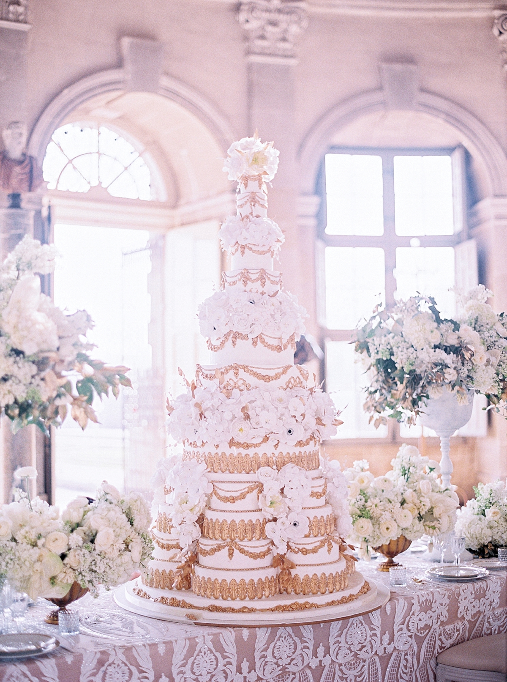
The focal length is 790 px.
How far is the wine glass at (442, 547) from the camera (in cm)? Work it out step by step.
Edge pixels: (444, 533), (440, 565)
True size: about 17.7 cm
Size in pixels = sqrt((444 - 440)^2 + (565 - 533)^2) = 32 px
Depth = focal length * true size / size in pixels = 790 * 17.7 / 32 = 437.0 cm
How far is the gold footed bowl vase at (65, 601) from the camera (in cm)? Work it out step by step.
Edge pixels: (79, 583), (44, 621)
True size: about 22.5 cm
Size in pixels = sqrt((79 - 44)^2 + (621 - 583)^2) = 52 px
Depth = focal length * true size / size in pixels = 790 * 22.5 / 52 = 341.8 cm
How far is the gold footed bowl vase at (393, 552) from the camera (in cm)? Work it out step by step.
Edge pixels: (377, 569), (410, 540)
True size: about 25.3 cm
Size in pixels = sqrt((410 - 377)^2 + (569 - 540)^2) = 44 px
Depth = focal length * true size / size in pixels = 790 * 25.3 / 44 = 454.2 cm
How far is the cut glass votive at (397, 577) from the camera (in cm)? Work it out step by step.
Edge pixels: (397, 565), (397, 585)
True size: about 10.6 cm
Size in pixels = 585 - 565 = 20 px
Depth = focal length * true size / size in pixels = 790 * 10.6 / 20 = 418.7 cm
